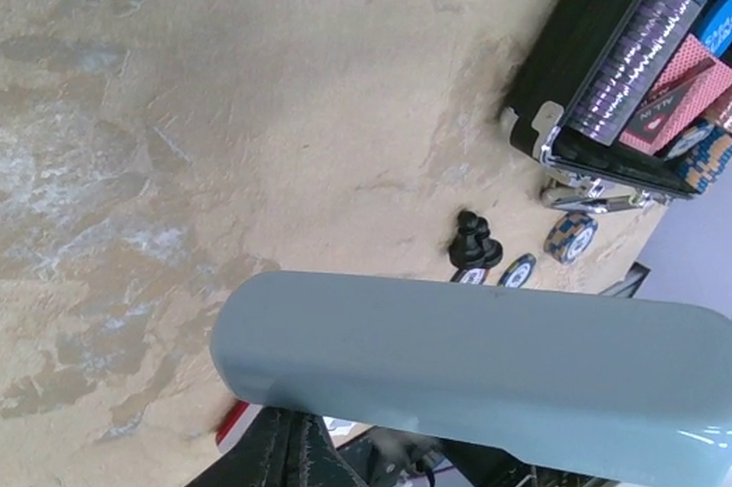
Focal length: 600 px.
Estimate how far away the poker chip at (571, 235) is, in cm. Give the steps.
True span ≈ 3.8 cm
Edges: (551, 256), (590, 217)
Span in pixels = √((590 − 551)² + (256 − 217)²) = 55 px
Distance = focal length × true span / span in pixels = 600 × 3.8 / 55 = 41.5 cm
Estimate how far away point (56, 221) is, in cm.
18.9
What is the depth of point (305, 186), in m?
0.250
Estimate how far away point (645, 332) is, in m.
0.104
